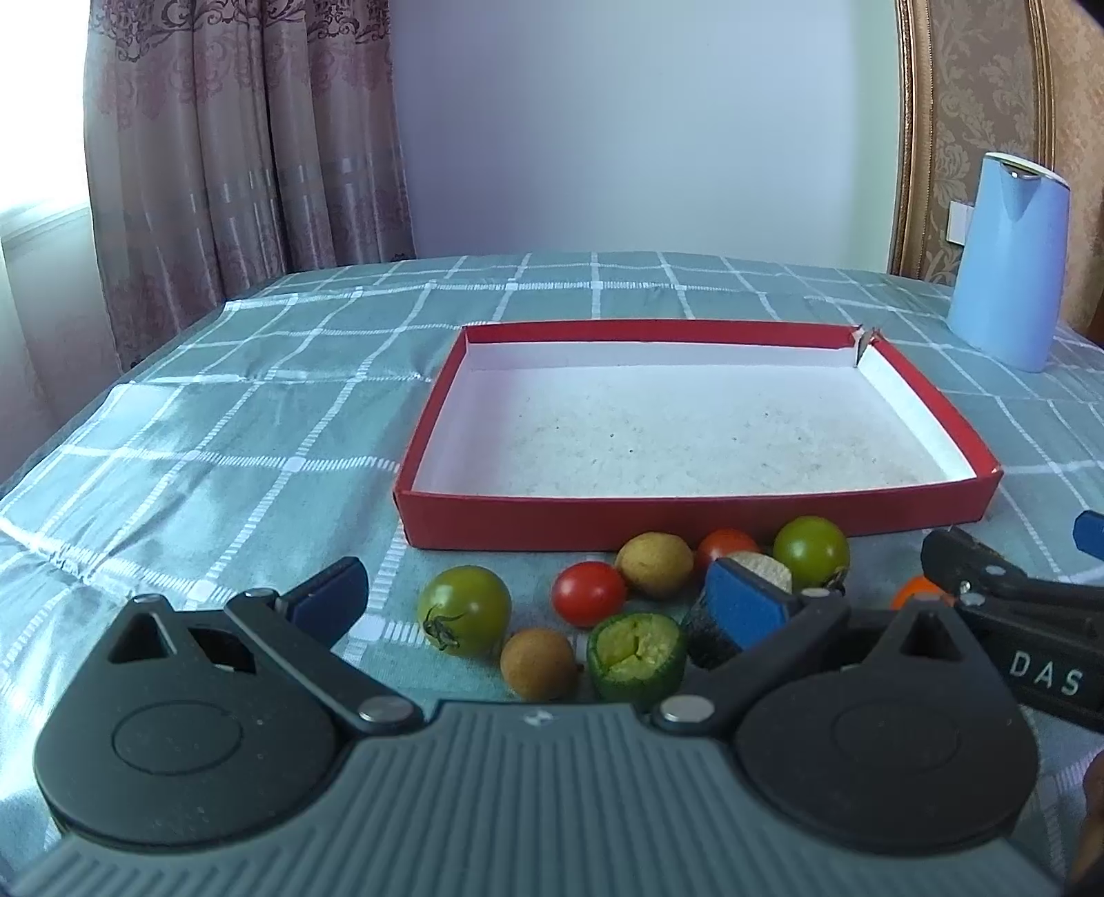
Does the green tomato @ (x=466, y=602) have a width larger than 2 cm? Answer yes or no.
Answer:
yes
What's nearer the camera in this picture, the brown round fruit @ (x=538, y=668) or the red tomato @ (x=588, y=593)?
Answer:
brown round fruit
